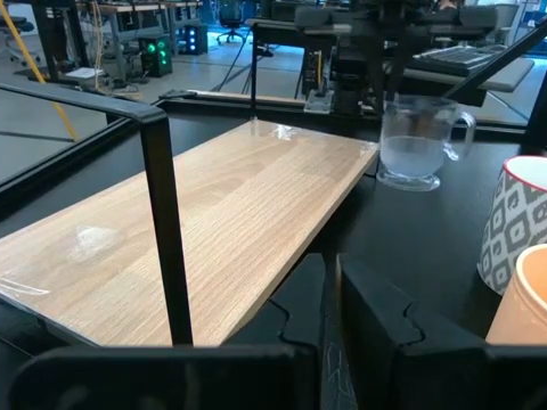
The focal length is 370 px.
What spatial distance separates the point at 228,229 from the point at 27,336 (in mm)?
155

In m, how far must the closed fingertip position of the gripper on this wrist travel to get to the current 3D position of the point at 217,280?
0.147

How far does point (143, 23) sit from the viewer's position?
4243 millimetres

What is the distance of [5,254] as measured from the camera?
0.263 m

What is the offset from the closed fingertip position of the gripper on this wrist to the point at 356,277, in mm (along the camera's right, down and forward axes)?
(2, -3, -23)

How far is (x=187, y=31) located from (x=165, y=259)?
4.906 m

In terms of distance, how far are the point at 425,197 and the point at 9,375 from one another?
433 millimetres

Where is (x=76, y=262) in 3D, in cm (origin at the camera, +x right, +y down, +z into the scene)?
(-13.3, 3.9, 25.7)

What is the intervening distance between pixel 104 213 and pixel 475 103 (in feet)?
2.827

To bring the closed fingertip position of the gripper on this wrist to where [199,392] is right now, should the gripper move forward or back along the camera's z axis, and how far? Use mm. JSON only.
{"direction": "back", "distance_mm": 72}

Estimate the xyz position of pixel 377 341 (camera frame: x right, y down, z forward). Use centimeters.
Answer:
(1.9, 2.5, 6.7)

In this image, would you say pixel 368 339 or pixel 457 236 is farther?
pixel 457 236

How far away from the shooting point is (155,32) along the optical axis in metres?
4.254

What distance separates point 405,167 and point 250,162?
0.170 metres

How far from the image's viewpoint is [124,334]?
0.201 meters

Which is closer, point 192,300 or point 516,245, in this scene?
point 192,300

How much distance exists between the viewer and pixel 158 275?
24.7 centimetres

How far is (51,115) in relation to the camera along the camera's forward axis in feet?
11.660

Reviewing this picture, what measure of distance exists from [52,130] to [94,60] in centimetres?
127.9

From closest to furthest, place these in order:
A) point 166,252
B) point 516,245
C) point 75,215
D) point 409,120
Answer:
1. point 166,252
2. point 516,245
3. point 75,215
4. point 409,120

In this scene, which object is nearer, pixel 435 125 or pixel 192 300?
pixel 192 300

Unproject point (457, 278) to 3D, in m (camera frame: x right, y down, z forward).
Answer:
(0.165, 0.066, 0.319)

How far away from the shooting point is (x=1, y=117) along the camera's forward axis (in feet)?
11.372

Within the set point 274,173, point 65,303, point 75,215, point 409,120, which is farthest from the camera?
point 274,173

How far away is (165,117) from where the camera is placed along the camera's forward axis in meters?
0.115

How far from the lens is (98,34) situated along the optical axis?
3967 mm

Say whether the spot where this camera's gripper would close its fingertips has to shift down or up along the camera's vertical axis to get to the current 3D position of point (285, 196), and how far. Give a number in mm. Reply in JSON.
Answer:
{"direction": "up", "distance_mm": 28}
